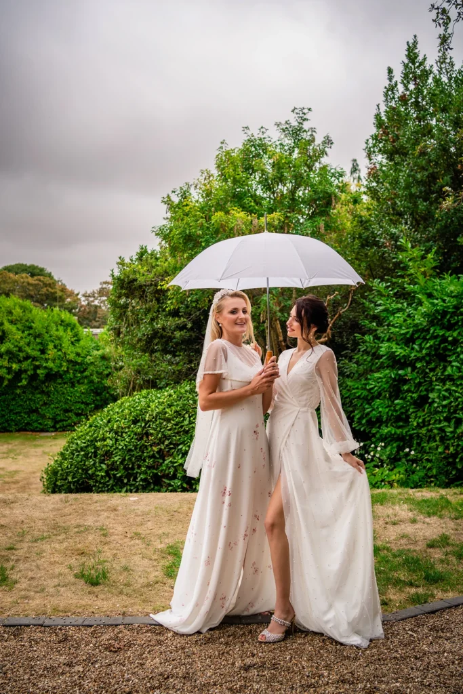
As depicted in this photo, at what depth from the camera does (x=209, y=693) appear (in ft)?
8.62

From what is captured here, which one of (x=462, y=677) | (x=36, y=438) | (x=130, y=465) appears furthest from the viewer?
(x=36, y=438)

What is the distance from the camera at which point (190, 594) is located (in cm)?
338

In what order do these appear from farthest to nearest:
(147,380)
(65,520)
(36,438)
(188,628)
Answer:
(36,438)
(147,380)
(65,520)
(188,628)

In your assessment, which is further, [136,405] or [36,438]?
[36,438]

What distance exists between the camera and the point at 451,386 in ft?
21.6

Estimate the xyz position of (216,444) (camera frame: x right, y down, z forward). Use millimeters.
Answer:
(-90, 592, 3357)

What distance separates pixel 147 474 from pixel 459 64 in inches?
348

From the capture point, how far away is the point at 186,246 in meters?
10.1

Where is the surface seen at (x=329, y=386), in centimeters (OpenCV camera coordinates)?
(59, 24, 333)

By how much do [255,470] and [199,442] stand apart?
43 centimetres

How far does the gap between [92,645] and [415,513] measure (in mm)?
3627

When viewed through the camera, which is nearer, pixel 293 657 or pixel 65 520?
pixel 293 657

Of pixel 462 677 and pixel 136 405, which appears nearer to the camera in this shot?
pixel 462 677

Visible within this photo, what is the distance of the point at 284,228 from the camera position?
33.3 ft

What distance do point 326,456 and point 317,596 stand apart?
31.2 inches

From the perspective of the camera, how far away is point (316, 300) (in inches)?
134

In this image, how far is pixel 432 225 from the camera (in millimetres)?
9031

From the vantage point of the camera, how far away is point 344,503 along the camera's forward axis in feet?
10.8

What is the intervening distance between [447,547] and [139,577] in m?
2.61

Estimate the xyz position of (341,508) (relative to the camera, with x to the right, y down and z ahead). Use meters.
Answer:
(0.65, 0.96, 3.29)

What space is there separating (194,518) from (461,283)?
16.1ft

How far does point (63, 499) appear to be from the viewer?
667cm
